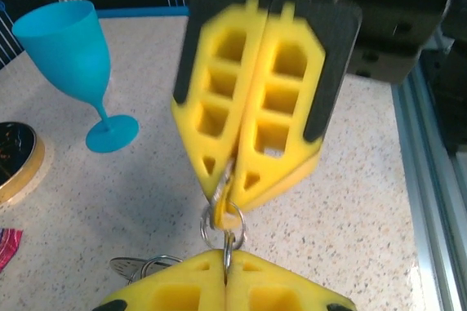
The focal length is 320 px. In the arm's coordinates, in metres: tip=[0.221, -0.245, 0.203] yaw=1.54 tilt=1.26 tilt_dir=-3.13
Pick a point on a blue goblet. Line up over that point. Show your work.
Blue goblet: at (61, 36)
Going straight down, the gripper lands: below the image
Offset right in the image ≈ -0.162 m
Offset up in the image ≈ 0.243 m
Image right, in the arm's axes = (cos(yaw), sin(yaw)) = (cos(1.54), sin(1.54)) = (0.031, 1.000)
Image up, in the arm's axes = (-sin(yaw), cos(yaw)) = (-1.000, 0.031)
Move = offset right × image right + offset up × image up = -0.162 × (0.031, 1.000) + 0.243 × (-1.000, 0.031) = (-0.248, -0.154) m
New position = tip + move = (0.221, -0.245) + (-0.248, -0.154) = (-0.027, -0.399) m
Distance to move = √((-0.248)² + (-0.154)²) = 0.292 m
Lined up already (within 0.02 m)? 0.292 ≥ 0.02, so no
